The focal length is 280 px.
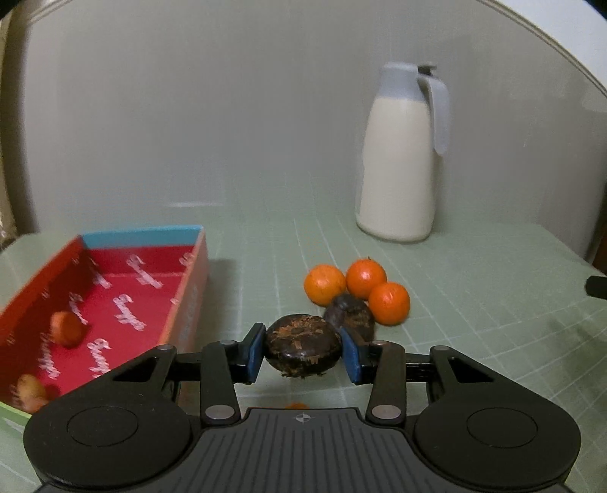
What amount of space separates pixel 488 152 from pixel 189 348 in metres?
0.634

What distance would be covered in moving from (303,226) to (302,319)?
32.4 cm

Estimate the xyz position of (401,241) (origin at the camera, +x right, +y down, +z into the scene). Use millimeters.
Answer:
(146, -30, 403)

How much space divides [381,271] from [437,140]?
0.178m

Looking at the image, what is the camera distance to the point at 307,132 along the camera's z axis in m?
0.445

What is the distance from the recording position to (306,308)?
0.266 meters

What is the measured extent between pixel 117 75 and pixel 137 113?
9.6 centimetres

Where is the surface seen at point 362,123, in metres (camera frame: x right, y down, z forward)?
(0.105, -0.242, 0.445)

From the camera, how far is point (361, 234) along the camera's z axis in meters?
0.431

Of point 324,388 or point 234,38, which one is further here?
point 234,38

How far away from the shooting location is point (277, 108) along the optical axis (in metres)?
0.422

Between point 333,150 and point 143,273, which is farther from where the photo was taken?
point 333,150

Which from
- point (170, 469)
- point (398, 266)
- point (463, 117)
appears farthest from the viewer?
point (463, 117)

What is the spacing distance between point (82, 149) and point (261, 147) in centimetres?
36.7

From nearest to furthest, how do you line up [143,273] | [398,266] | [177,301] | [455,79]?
1. [177,301]
2. [143,273]
3. [398,266]
4. [455,79]

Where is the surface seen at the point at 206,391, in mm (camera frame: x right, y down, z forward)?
(-26, 36, 69)

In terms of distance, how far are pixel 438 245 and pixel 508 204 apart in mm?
332

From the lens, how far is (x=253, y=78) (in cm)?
39.2

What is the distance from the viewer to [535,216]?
22.13 inches

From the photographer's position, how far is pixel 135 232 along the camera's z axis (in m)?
0.273

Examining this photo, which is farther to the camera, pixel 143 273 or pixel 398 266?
pixel 398 266

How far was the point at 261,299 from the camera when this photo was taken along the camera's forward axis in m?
0.277

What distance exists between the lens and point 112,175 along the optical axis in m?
0.432
